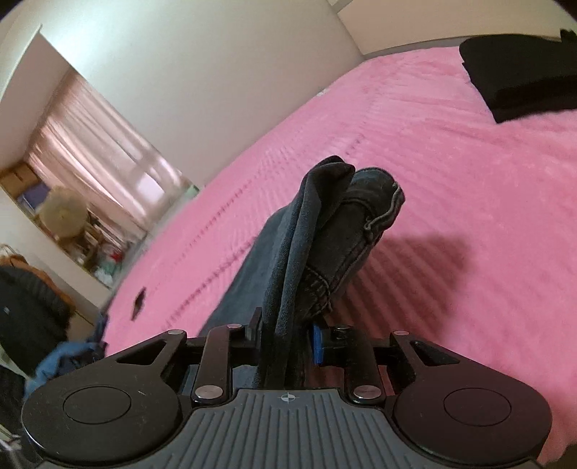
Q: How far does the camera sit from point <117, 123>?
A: approximately 1.86 m
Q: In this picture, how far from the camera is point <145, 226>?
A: approximately 2.37 m
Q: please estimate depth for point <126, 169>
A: approximately 2.08 m
